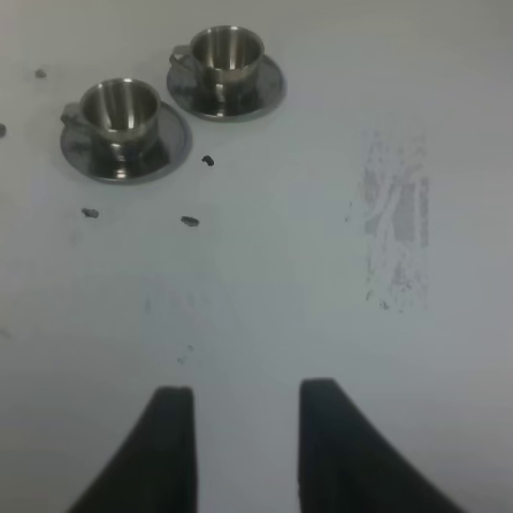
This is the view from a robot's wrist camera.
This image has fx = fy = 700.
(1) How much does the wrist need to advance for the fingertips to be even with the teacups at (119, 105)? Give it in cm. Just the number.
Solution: 42.0
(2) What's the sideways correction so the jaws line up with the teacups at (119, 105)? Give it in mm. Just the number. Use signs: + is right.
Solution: -62
